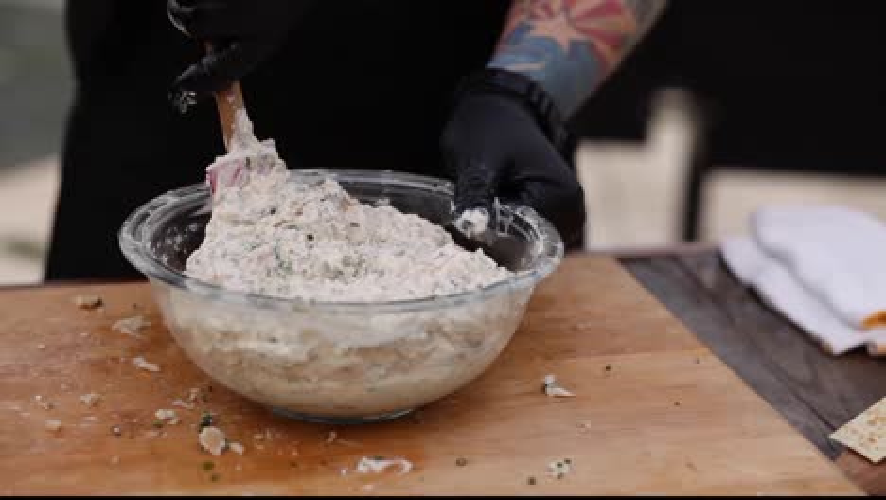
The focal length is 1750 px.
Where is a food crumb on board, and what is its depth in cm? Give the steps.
Location: (383, 464)
Endpoints: (358, 464), (411, 464)
Size in pixels = 411 - 358 = 53 px
True size ≈ 3.0 cm
Distance from the camera = focal length · true size / size in pixels = 1750 · 3.0 / 53 = 99.1 cm
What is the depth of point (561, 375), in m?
1.117
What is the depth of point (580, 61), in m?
1.299
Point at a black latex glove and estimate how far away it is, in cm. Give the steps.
Location: (510, 161)
Endpoints: (453, 110), (582, 226)
Size in pixels = √((582 - 453)² + (226 - 110)²) = 173 px
True size ≈ 11.5 cm
Distance from the camera = focal length · true size / size in pixels = 1750 · 11.5 / 173 = 116.3 cm
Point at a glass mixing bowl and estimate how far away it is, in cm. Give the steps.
Location: (339, 332)
Endpoints: (161, 309), (521, 313)
Size in pixels = √((521 - 161)² + (313 - 309)²) = 360 px
True size ≈ 20.5 cm
Distance from the camera = focal length · true size / size in pixels = 1750 · 20.5 / 360 = 99.7 cm
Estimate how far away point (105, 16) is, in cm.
136.8
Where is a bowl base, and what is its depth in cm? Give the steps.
Location: (339, 419)
Endpoints: (271, 410), (411, 411)
Size in pixels = √((411 - 271)² + (411 - 410)²) = 140 px
True size ≈ 8.3 cm
Distance from the camera = focal length · true size / size in pixels = 1750 · 8.3 / 140 = 103.8 cm
